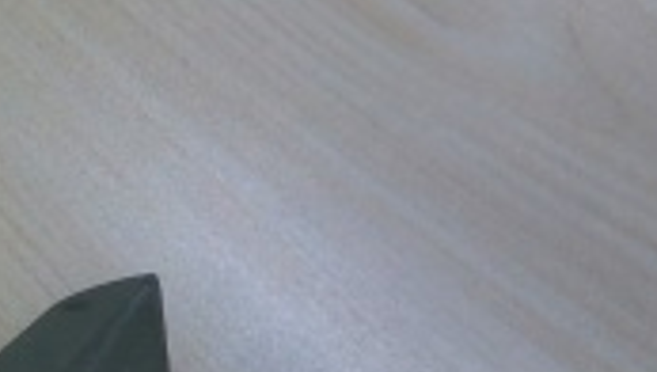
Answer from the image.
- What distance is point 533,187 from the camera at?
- 118 mm
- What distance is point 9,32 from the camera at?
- 147 mm
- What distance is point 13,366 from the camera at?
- 72 mm
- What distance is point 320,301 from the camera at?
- 111 mm
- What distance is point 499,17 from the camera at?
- 138 mm
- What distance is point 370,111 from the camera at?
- 129 mm
